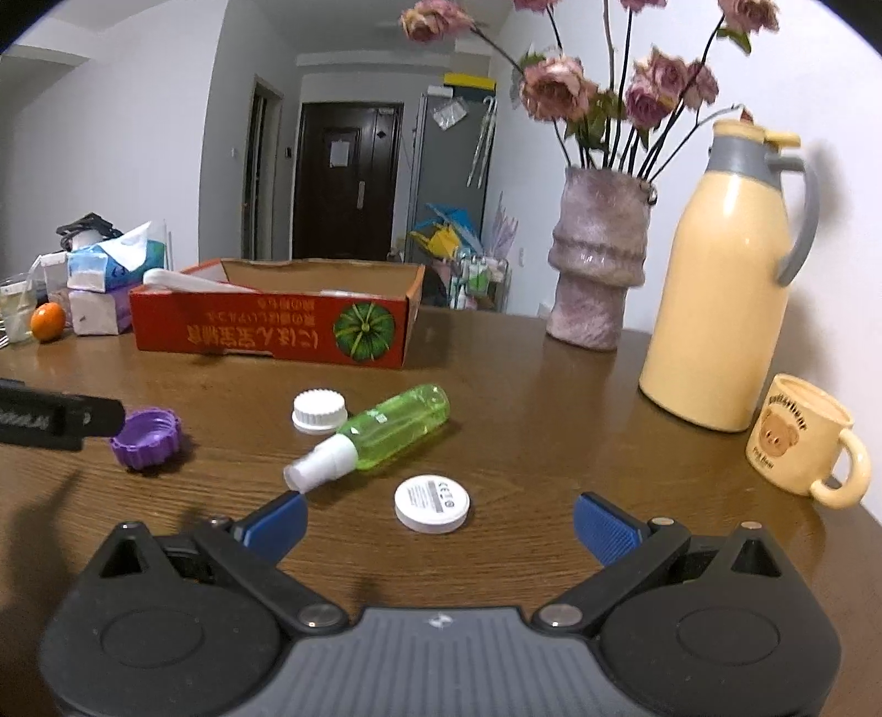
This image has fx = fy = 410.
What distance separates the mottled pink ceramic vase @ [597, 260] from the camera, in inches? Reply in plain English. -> From the viewpoint of this photo, the mottled pink ceramic vase @ [597, 260] is 18.4 in away.
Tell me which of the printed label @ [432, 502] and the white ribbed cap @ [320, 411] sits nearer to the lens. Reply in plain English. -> Checking the printed label @ [432, 502] against the white ribbed cap @ [320, 411], the one with less depth is the printed label.
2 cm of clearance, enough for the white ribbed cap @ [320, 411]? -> No
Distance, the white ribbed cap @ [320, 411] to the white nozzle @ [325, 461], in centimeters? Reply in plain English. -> Taking depth into account, the white ribbed cap @ [320, 411] and the white nozzle @ [325, 461] are 6.9 cm apart.
